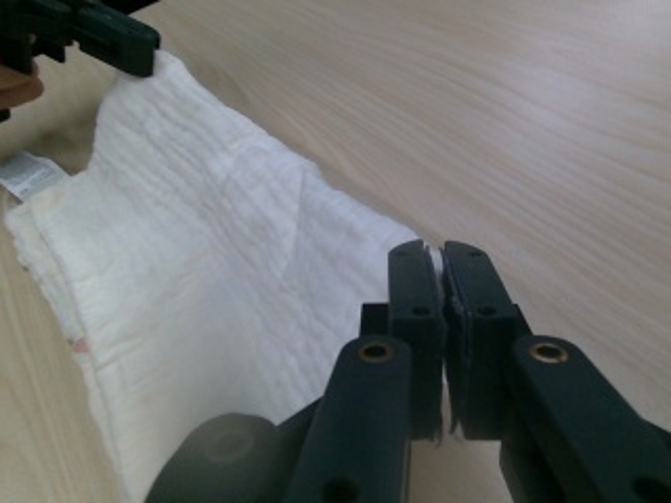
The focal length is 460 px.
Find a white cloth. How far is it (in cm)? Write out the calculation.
Pixel: (204, 260)
Edges: (90, 405), (281, 145)
Apparent size = √((281 - 90)² + (405 - 145)²) = 323 px
True size ≈ 14.2 cm
Distance = focal length × true size / apparent size = 460 × 14.2 / 323 = 20.2 cm
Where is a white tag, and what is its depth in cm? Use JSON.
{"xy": [28, 172], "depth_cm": 31.1}
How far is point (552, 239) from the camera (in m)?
0.195
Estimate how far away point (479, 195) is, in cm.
21.9
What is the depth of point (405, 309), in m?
0.079
